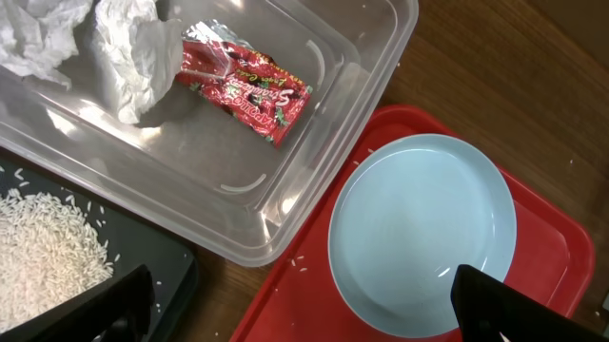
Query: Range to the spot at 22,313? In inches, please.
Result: Approximately 9.3 inches.
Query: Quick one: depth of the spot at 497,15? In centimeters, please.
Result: Around 30.5 centimeters.
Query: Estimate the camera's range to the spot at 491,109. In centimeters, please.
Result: I'd say 30.8 centimeters.
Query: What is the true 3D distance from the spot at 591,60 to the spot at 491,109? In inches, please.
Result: The distance is about 5.3 inches.
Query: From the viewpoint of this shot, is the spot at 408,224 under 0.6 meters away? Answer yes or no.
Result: yes
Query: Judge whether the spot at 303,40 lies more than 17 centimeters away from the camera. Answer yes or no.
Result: yes
